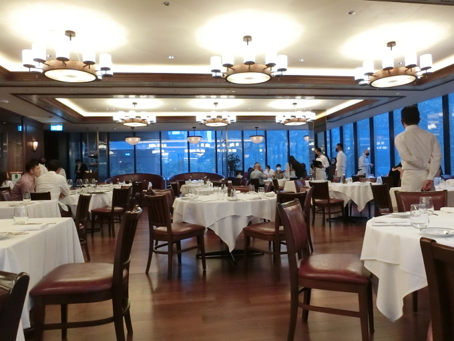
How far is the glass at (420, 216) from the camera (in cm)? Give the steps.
Edge pixels: (419, 203), (419, 229)
Actual size ≈ 13.1 cm
Size in pixels = 229 − 203 = 26 px
Focal length ≈ 330 px
Depth = focal length × actual size / size in pixels = 330 × 13.1 / 26 = 166.3 cm
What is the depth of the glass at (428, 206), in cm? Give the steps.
Edge pixels: (424, 196), (429, 215)
Actual size ≈ 12.9 cm
Size in pixels = √((429 − 424)² + (215 − 196)²) = 20 px
Depth = focal length × actual size / size in pixels = 330 × 12.9 / 20 = 212.8 cm
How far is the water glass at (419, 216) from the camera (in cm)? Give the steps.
Edge pixels: (419, 203), (419, 229)
Actual size ≈ 13.2 cm
Size in pixels = 229 − 203 = 26 px
Depth = focal length × actual size / size in pixels = 330 × 13.2 / 26 = 167.5 cm
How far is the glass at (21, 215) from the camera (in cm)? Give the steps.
Edge pixels: (20, 204), (20, 224)
Actual size ≈ 13.7 cm
Size in pixels = 224 − 204 = 20 px
Depth = focal length × actual size / size in pixels = 330 × 13.7 / 20 = 226.1 cm
